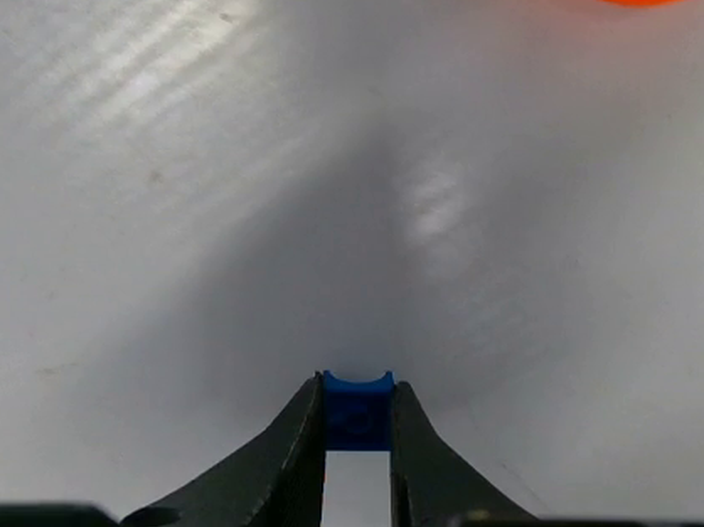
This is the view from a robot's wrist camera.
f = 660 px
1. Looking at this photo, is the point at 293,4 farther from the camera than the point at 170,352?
Nope
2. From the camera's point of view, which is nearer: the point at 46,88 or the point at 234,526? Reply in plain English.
That's the point at 234,526.
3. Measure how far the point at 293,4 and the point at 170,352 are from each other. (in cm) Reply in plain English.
Best guess: 8.2 centimeters.
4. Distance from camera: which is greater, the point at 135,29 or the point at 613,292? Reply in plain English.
The point at 613,292 is the more distant one.
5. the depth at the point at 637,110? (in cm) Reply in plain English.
14.4 centimeters.
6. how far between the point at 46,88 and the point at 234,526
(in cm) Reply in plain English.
10.5 centimeters
